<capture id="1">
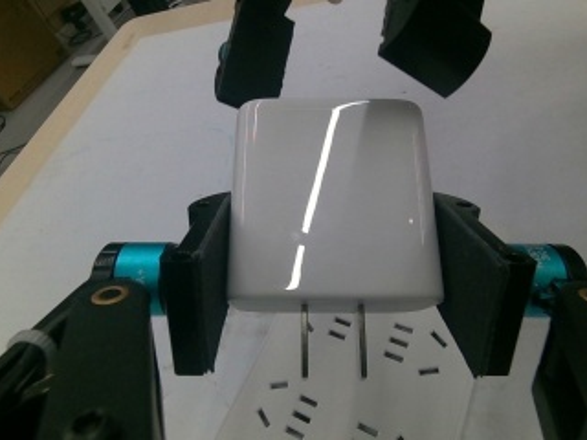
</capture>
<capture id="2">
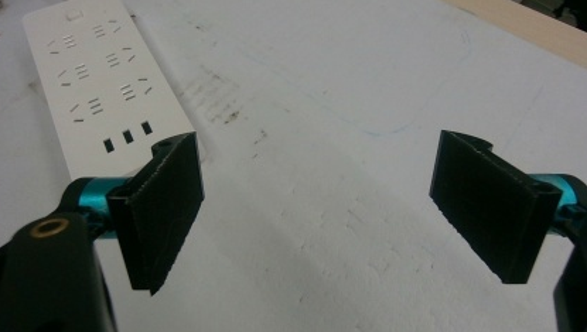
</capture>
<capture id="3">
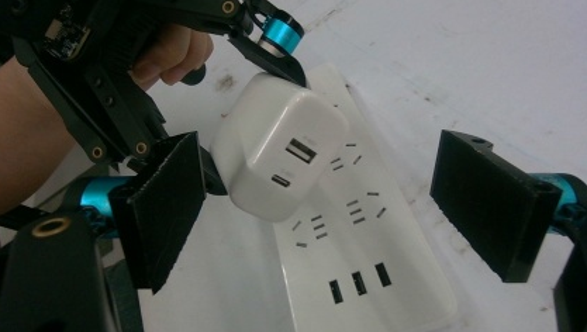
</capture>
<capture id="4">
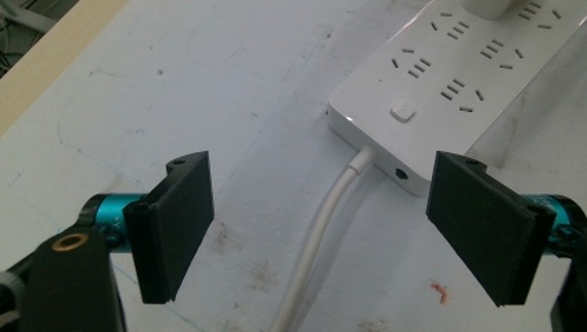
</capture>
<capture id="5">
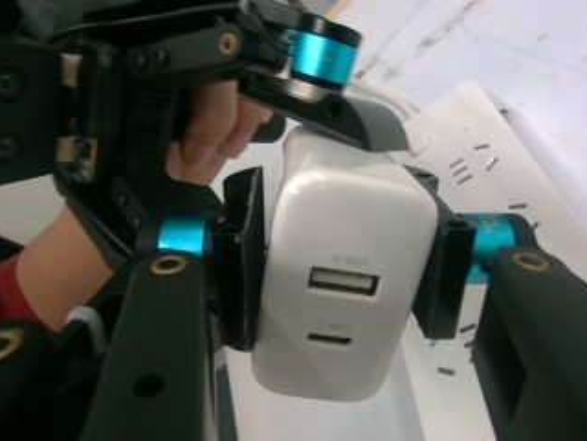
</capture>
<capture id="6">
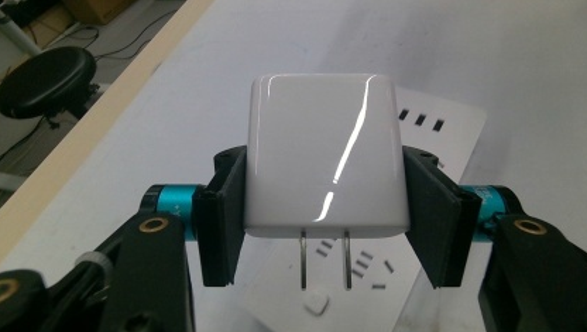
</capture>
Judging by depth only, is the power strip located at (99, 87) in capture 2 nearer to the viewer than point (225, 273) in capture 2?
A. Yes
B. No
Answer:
B
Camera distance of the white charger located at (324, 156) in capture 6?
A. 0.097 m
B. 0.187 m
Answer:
A
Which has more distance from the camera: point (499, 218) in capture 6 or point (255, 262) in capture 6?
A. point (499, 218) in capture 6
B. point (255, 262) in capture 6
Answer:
B
